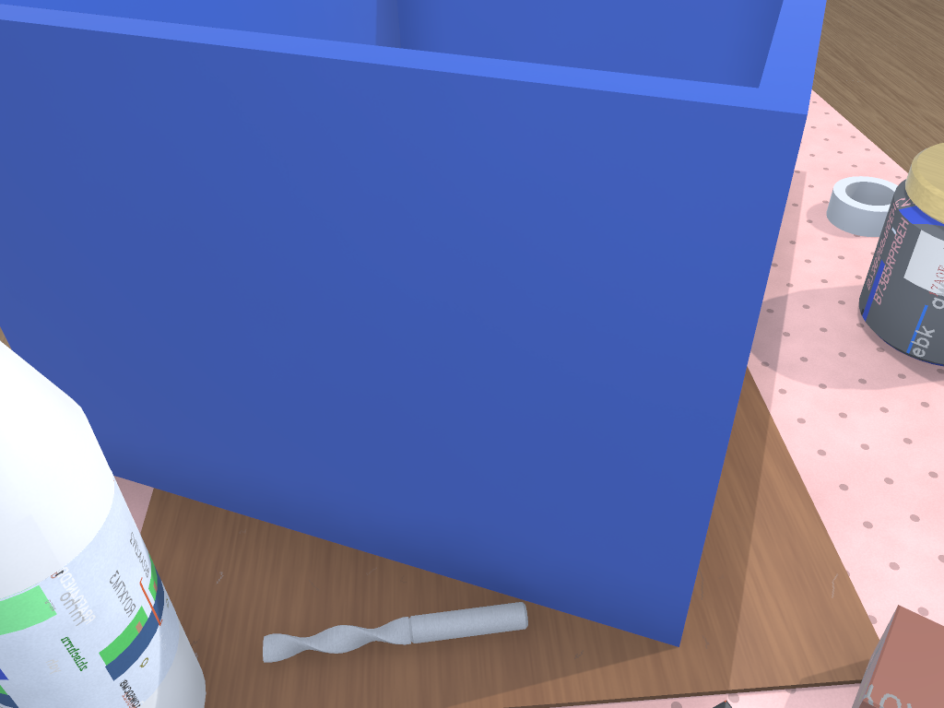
Estimate the true distance between point column 639, row 605 and point column 362, row 600.
Answer: 0.113 metres
Does the gap between the lens and point column 545, row 539 exceed 0.64 metres? Reply YES or NO.
Answer: NO
At what distance from the camera does point column 329, row 513 appear?
Answer: 0.358 metres
Ranking point column 639, row 605 and point column 868, row 466 by distance from the camera, which comes out farther?
Answer: point column 868, row 466
Please report the distance between the lens and point column 295, row 105.
Answer: 0.234 metres
So how far is point column 545, row 539 from point column 329, row 513?
Answer: 0.098 metres
Find the distance between point column 449, row 522 and point column 868, row 466.
Answer: 0.210 metres
What's the depth of point column 362, row 600 in this frame?
Answer: 0.349 metres
